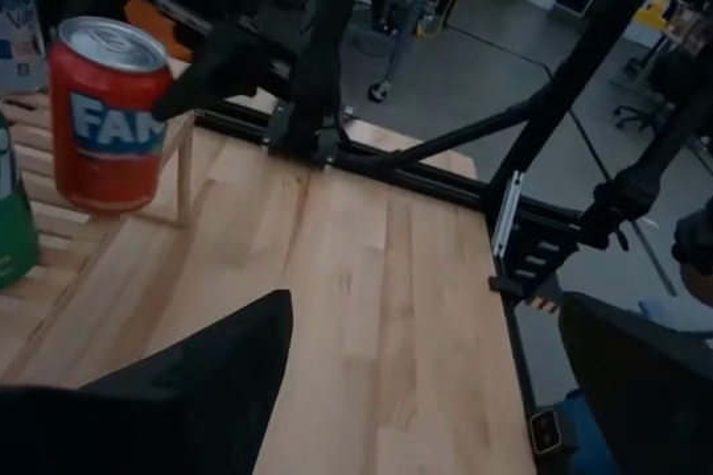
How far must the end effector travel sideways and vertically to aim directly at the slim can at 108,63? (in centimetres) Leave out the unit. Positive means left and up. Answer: [+17.5, +6.9]
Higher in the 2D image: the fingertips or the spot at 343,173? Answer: the spot at 343,173
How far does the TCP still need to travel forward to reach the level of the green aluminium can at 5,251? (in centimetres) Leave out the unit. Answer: 12.7
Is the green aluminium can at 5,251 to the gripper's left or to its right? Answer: left
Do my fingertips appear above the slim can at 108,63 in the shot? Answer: no
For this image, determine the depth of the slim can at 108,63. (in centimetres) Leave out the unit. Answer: 24.1
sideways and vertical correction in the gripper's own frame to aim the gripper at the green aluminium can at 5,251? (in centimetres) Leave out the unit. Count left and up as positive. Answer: [+23.3, -3.2]
